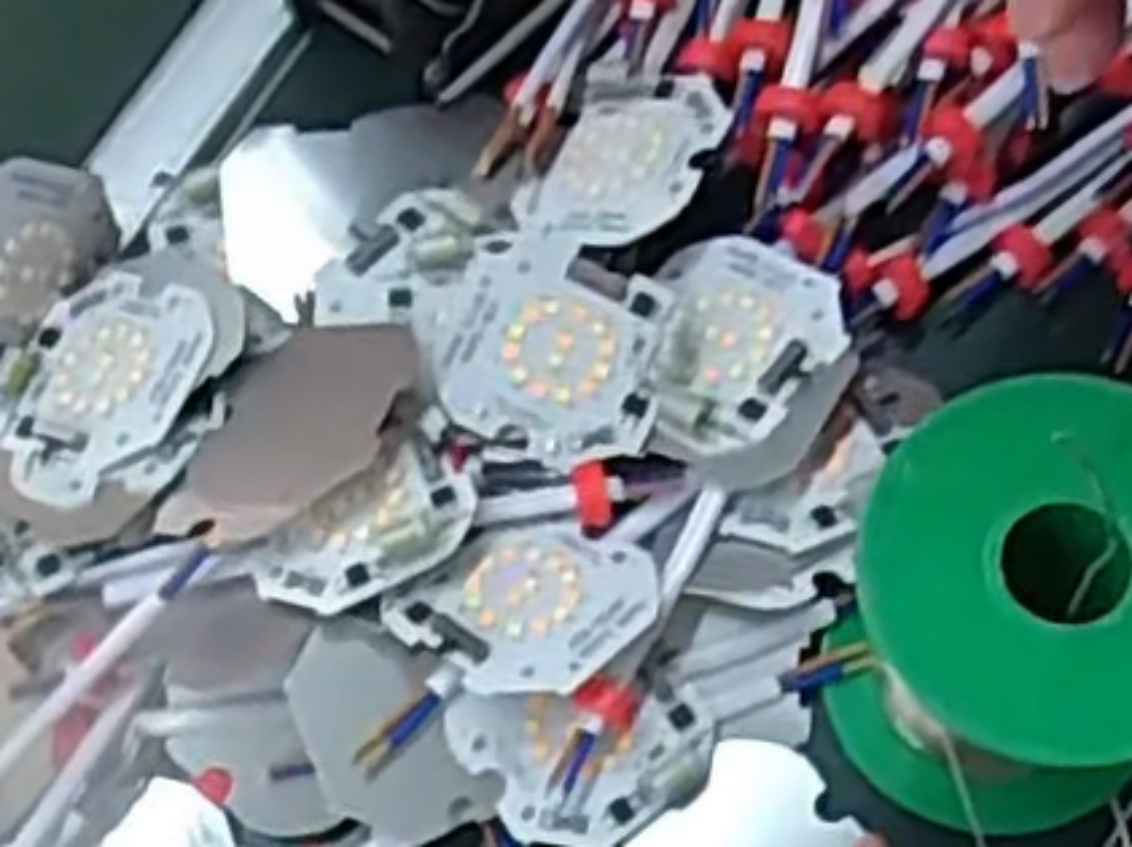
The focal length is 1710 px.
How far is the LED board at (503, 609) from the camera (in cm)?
33.5
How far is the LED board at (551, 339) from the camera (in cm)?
35.3
